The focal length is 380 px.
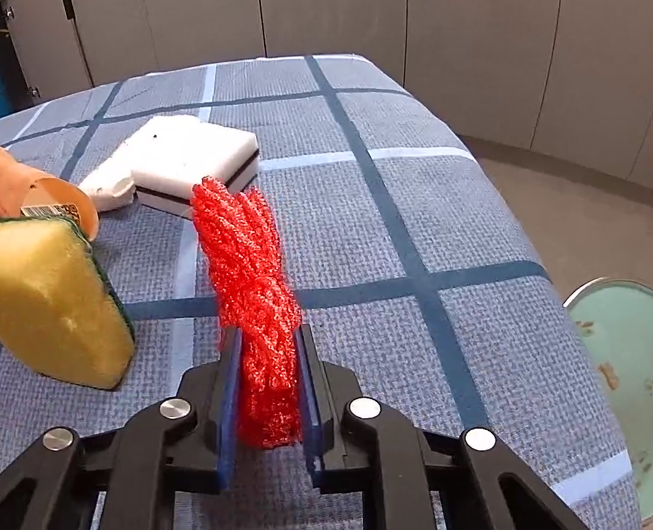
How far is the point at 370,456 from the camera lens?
0.234ft

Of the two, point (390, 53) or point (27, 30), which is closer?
point (390, 53)

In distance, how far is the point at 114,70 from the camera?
118.2 centimetres

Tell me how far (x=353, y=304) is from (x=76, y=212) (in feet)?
0.433

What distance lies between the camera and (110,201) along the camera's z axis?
0.618ft

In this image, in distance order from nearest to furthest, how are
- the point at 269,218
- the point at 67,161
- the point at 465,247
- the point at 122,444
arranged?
the point at 122,444 < the point at 269,218 < the point at 465,247 < the point at 67,161

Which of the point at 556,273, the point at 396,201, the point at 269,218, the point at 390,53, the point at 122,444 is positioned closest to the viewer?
the point at 122,444

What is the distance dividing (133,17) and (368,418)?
57.02 inches

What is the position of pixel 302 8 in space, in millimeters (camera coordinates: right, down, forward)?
(-40, -723, 907)

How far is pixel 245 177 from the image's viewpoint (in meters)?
0.212

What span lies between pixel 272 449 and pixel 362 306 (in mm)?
70

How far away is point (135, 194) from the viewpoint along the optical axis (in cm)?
20.9

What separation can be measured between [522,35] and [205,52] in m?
0.986

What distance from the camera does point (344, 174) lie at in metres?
0.223

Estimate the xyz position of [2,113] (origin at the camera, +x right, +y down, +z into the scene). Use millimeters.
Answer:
(-1547, -736, 1244)

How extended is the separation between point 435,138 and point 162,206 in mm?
189

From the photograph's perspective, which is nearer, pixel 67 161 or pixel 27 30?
pixel 67 161

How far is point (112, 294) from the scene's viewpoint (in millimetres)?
123

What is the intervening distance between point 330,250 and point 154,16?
128.6cm

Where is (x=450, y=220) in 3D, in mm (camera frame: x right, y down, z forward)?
(67, -23, 197)

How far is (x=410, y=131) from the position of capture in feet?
0.850

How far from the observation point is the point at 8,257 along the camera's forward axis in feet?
0.277

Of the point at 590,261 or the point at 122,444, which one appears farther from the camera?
the point at 590,261
